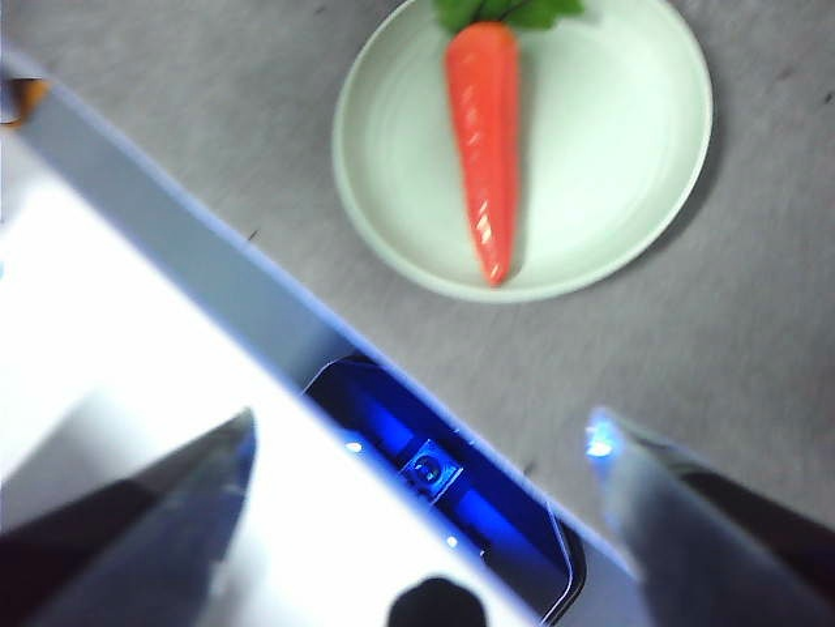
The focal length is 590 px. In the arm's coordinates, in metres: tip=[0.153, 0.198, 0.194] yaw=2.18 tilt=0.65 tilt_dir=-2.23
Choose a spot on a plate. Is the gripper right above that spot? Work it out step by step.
Plate: at (613, 171)
Where the gripper would land: (502, 445)
Offset right in the image ≈ 0.064 m
Offset up in the image ≈ 0.146 m
Image right, in the arm's axes = (cos(yaw), sin(yaw)) = (cos(2.18), sin(2.18)) = (-0.572, 0.820)
Image up, in the arm's axes = (-sin(yaw), cos(yaw)) = (-0.820, -0.572)
Move = offset right · image right + offset up · image up = 0.064 · (-0.572, 0.820) + 0.146 · (-0.820, -0.572) = (-0.156, -0.031) m
Target = tip + move = (0.153, 0.198) + (-0.156, -0.031) = (-0.003, 0.167) m
Length of the move = √((-0.156)² + (-0.031)²) = 0.159 m
Lined up (within 0.02 m)? 0.159 ≥ 0.02, so no
